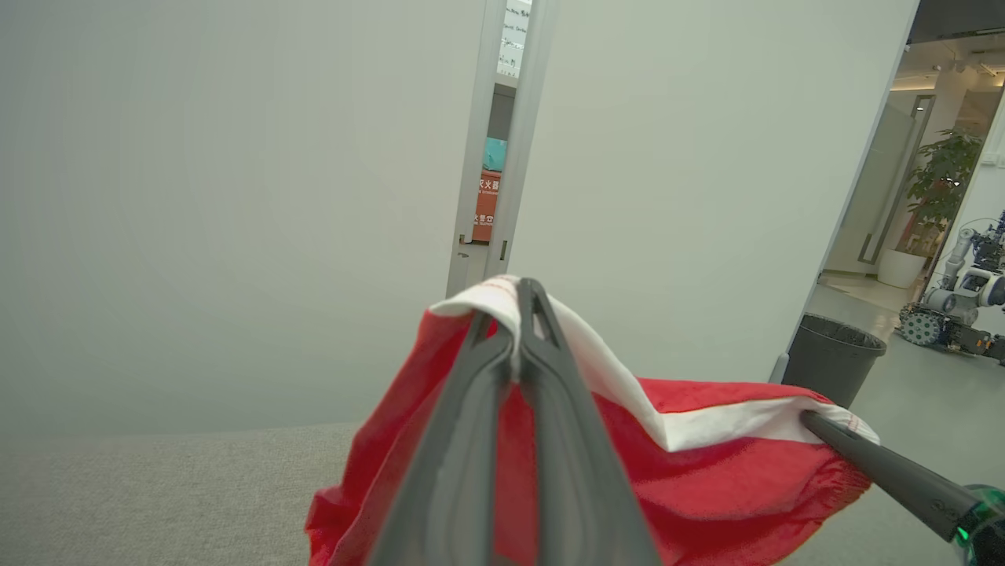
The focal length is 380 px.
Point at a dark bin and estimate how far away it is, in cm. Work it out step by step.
Position in the image: (835, 350)
Edges: (792, 344), (867, 374)
Size in the image = √((867 − 792)² + (374 − 344)²) = 81 px
Real size ≈ 24.2 cm
Distance = focal length × real size / size in the image = 380 × 24.2 / 81 = 113.5 cm
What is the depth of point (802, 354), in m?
1.126
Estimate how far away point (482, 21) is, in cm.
54.4
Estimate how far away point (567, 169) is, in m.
0.650
